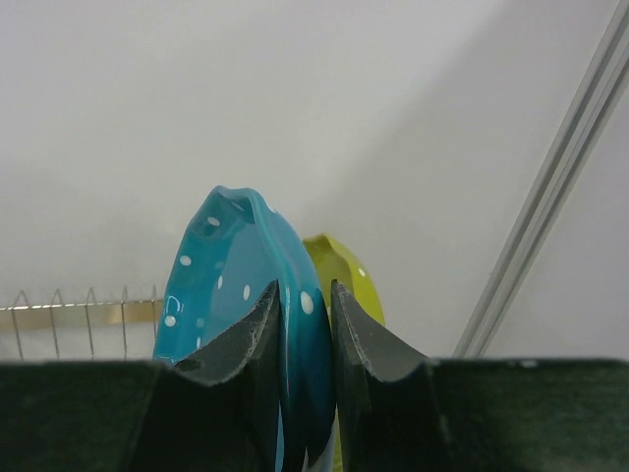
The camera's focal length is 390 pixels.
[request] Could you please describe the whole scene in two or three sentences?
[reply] Dark gripper fingers reach in from the bottom of the view around the edge of a teal, plate-like item with pale spots. A yellow-green item stands just behind it, and part of a wire rack is visible at the left. The background is a plain, pale wall with a grey vertical strip running at a slant on the right.
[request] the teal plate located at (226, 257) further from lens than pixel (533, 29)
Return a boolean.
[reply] false
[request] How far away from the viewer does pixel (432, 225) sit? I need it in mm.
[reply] 460 millimeters
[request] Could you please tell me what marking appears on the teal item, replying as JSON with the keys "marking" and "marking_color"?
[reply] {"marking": "spots", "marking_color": "white"}
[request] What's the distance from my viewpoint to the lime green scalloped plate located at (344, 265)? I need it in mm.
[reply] 277 millimeters
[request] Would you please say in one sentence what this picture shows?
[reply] A dark two-fingered gripper is positioned at a spotted teal dish, with a yellow-green dish behind it and a wire rack to the left.
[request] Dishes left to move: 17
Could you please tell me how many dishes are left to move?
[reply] 17 dishes
